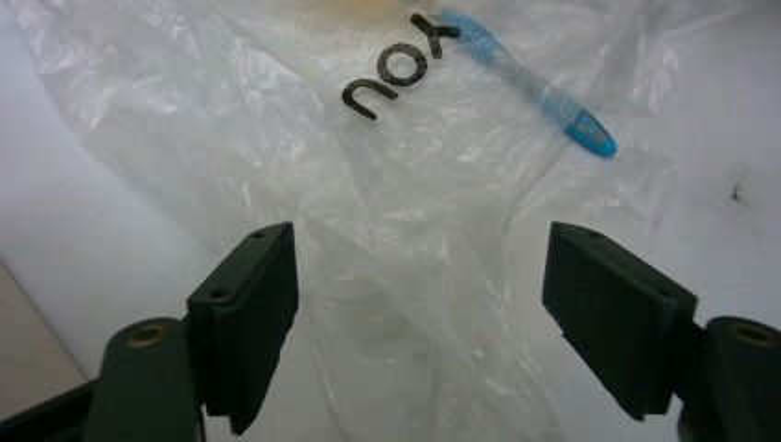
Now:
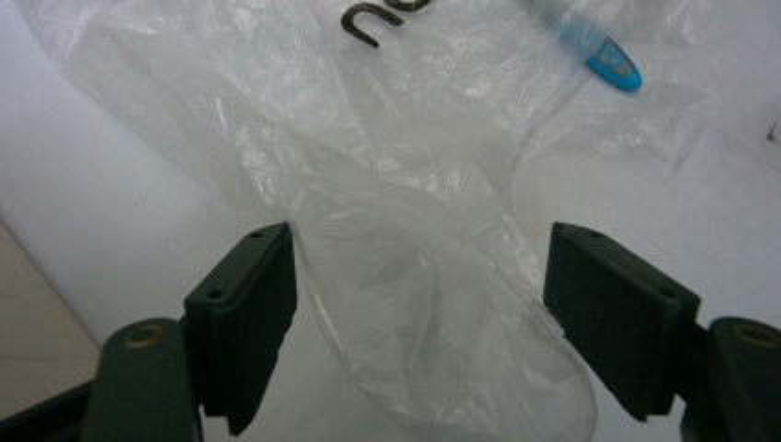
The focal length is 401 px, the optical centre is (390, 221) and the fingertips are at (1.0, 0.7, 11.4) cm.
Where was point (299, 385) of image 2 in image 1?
out of view
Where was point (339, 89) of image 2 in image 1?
[341, 163]
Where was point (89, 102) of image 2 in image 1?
[109, 173]
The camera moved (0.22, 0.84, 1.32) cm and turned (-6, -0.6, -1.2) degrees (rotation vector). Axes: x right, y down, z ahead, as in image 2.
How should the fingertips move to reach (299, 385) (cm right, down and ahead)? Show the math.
In image 1: out of view, so can't triangulate
Depth by eye: about 14.7 cm
Right of the camera = (x - centre x) * depth / focal length = (299 - 390) * 14.7 / 401 = -3.3 cm
Down from the camera = (y - centre y) * depth / focal length = (385 - 221) * 14.7 / 401 = 6.0 cm
Offset = (right, down, depth) - fingertips = (-3.3, 6.0, 14.7) - (1.0, 0.7, 11.4) = (-4.3, 5.3, 3.3) cm
Between the fingers? no
